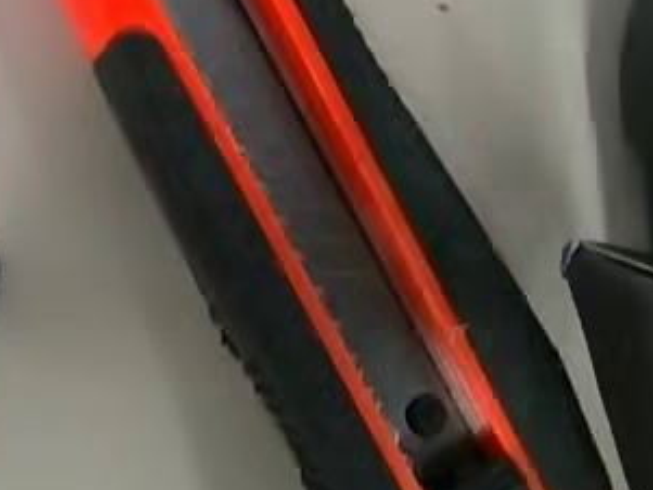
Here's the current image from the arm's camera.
spatial distance the orange-and-black utility knife at pixel (324, 334) to pixel (478, 198) - 3 cm
Euclidean pixel (458, 391)–pixel (326, 172) - 3 cm
3D distance between pixel (450, 389) and pixel (619, 321) - 2 cm
